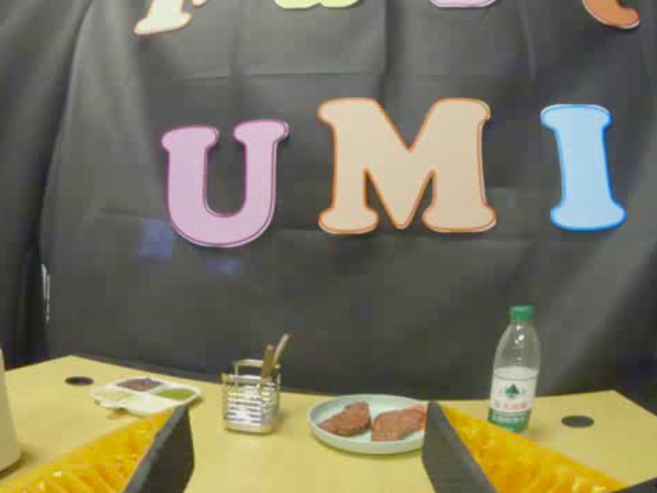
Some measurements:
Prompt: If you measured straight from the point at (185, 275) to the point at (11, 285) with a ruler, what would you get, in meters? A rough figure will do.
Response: Looks like 0.48 m.

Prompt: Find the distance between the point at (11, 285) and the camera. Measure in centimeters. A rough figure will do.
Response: It's roughly 95 cm from the lens.

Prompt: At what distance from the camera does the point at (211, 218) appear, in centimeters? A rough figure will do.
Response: 102 cm or so.

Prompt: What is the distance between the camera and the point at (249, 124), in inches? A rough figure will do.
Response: 40 in or so.

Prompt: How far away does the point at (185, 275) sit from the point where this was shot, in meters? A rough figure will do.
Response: About 1.02 m from the camera.

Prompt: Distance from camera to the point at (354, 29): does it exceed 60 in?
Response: No.

